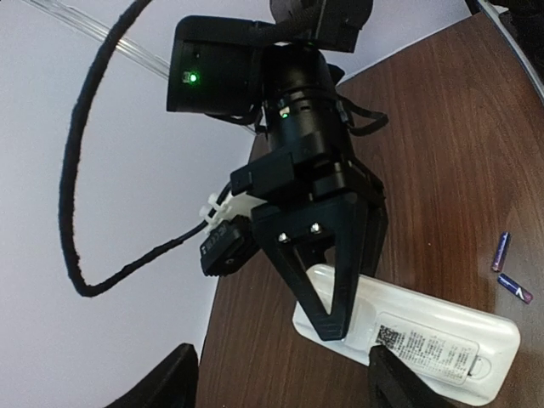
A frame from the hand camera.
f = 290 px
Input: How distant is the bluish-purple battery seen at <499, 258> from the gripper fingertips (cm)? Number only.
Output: 27.1
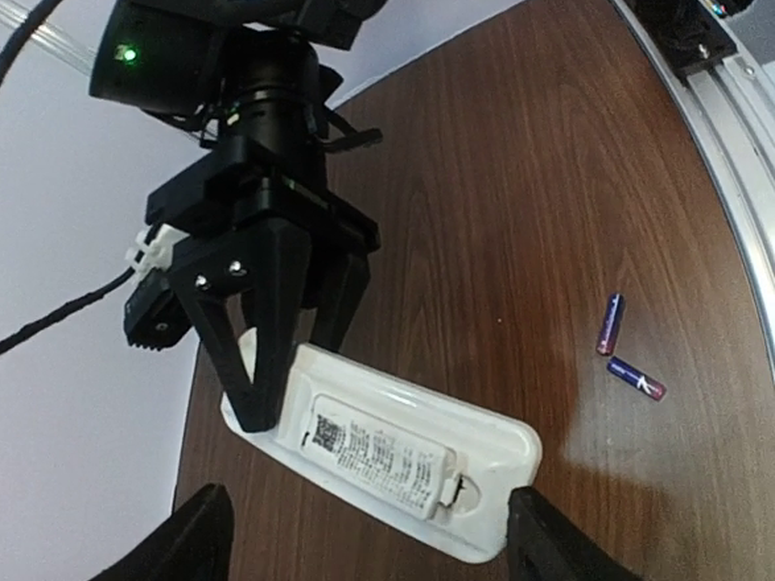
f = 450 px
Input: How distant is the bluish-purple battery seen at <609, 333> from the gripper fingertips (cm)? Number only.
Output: 24.8
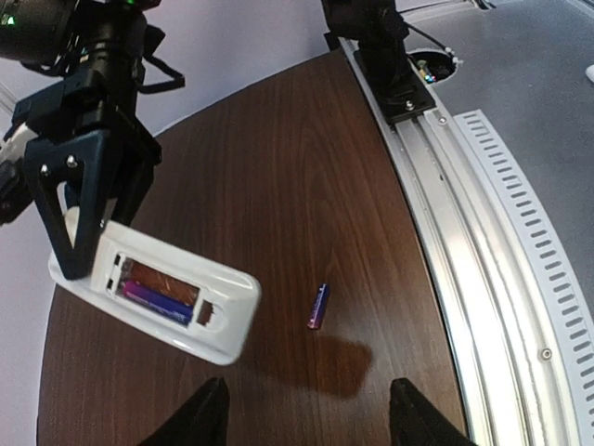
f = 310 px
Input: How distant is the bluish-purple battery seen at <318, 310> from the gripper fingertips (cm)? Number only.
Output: 19.1
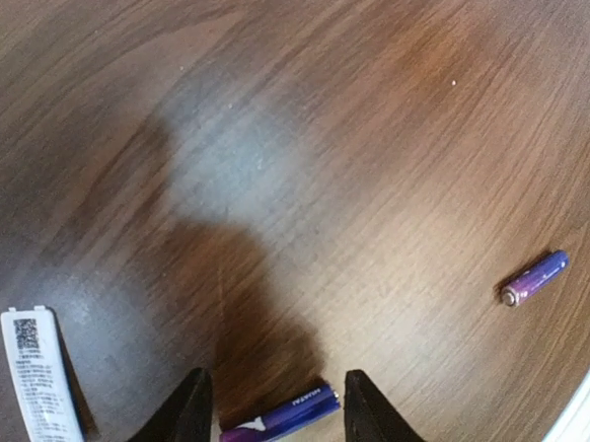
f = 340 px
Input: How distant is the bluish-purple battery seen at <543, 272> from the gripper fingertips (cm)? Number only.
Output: 12.3
